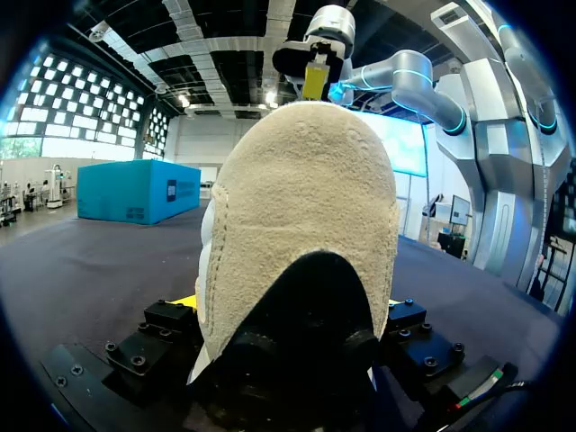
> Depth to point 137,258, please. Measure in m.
Approximately 0.18 m.
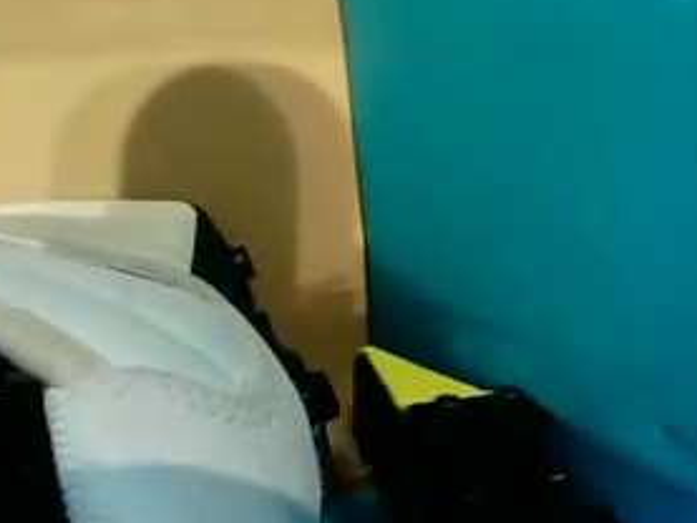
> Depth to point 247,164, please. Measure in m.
Approximately 0.15 m.
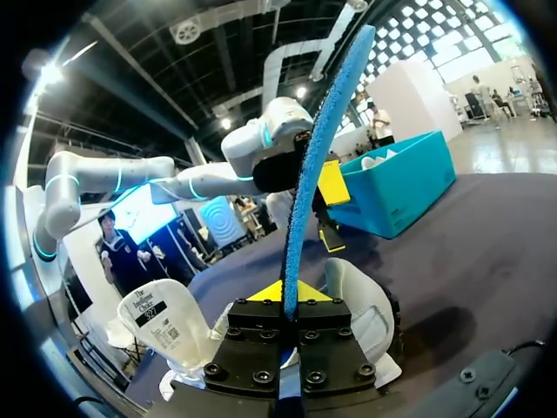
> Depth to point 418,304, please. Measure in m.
Approximately 0.15 m.
